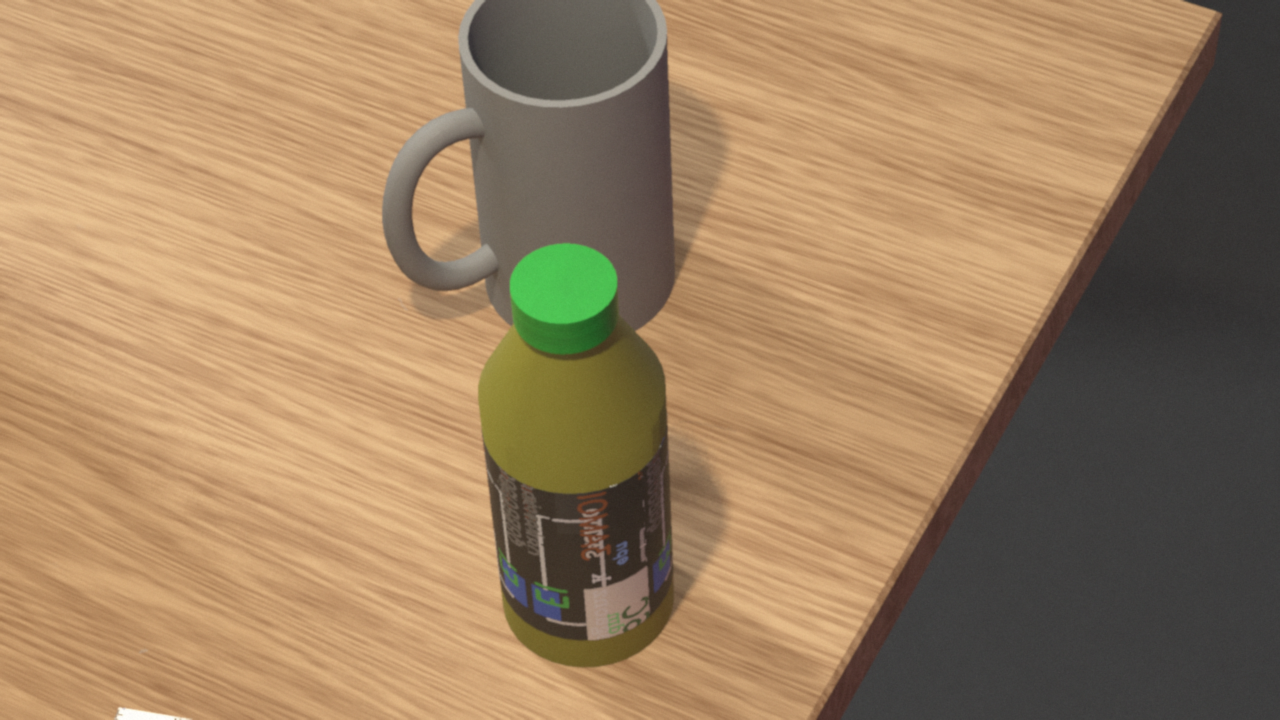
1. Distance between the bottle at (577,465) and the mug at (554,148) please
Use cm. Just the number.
13.3
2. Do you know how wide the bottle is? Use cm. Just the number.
5.3
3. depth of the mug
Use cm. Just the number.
88.5
